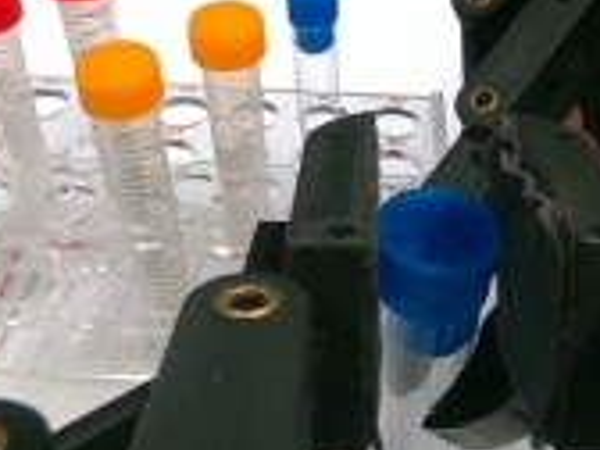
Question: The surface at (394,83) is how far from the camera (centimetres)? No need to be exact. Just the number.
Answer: 39

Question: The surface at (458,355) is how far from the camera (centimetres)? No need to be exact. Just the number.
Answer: 11

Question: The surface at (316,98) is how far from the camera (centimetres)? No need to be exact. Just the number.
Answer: 26

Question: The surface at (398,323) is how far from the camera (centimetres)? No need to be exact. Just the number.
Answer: 11

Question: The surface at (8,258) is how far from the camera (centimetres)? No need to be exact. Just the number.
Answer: 24

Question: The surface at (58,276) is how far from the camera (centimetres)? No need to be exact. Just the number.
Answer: 24

